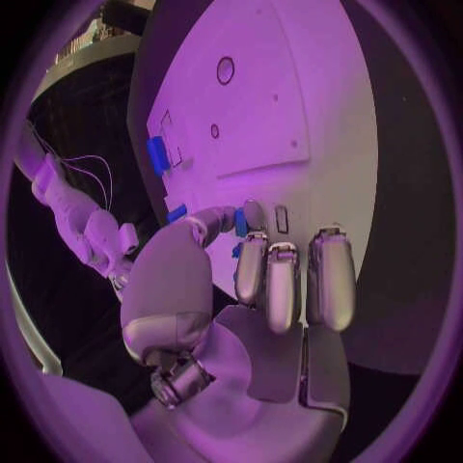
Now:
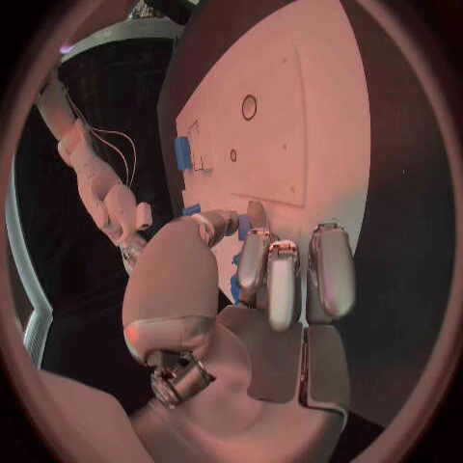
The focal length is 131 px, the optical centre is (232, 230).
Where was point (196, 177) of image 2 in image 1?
[176, 174]
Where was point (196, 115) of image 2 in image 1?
[166, 105]
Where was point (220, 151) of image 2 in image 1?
[198, 134]
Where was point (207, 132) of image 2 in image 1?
[181, 119]
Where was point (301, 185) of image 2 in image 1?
[303, 136]
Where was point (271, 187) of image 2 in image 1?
[267, 150]
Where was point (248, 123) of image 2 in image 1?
[227, 88]
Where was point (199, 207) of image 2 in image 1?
[184, 208]
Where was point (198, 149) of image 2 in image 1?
[173, 140]
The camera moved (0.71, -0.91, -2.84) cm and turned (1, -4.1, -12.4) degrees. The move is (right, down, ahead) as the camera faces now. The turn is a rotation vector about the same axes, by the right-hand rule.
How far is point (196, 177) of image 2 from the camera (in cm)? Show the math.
In image 1: (176, 174)
Lens distortion: too large to triangulate
Depth by eye: about 27.4 cm
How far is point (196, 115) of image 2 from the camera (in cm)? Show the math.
In image 1: (166, 105)
Lens distortion: too large to triangulate
Depth by eye: about 20.5 cm
